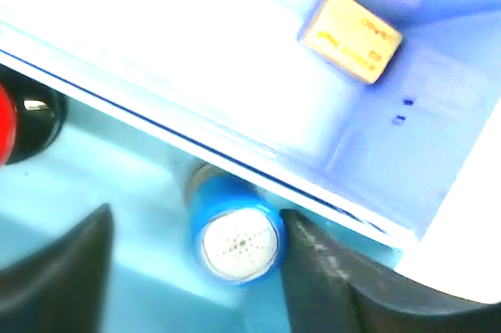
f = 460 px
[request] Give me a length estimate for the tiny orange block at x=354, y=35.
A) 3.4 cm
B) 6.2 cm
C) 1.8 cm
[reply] A
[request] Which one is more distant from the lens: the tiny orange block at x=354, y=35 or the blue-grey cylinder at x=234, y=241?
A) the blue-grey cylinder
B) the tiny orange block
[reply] B
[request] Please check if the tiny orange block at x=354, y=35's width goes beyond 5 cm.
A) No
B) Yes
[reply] A
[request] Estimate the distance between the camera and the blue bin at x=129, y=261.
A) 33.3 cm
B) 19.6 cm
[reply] B
